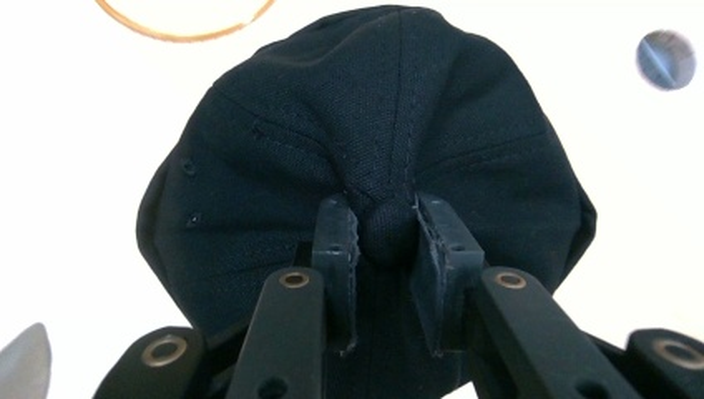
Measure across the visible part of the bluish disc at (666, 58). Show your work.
Actual span ≈ 4.9 cm
Edges: (666, 30), (666, 90)
Span in the image = 90 - 30 = 60 px
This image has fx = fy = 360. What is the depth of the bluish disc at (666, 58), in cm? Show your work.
Distance = focal length × actual span / span in the image = 360 × 4.9 / 60 = 29.4 cm
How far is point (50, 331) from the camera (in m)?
0.236
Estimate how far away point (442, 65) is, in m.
0.120
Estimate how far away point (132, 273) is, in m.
0.243
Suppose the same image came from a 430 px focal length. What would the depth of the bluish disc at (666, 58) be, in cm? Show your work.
Distance = focal length × actual span / span in the image = 430 × 4.9 / 60 = 35.1 cm
